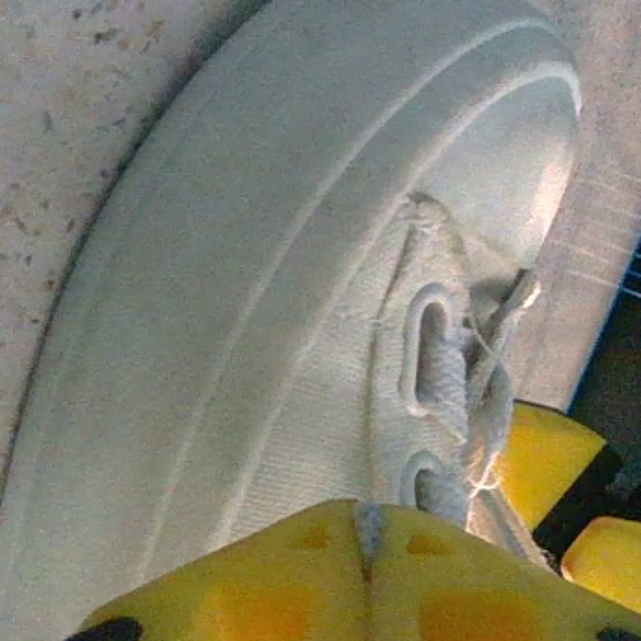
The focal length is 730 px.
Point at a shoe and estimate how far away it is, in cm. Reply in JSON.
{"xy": [301, 283], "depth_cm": 10.8}
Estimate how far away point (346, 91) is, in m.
0.11
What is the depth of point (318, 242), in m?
0.11
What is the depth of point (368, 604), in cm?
6.7
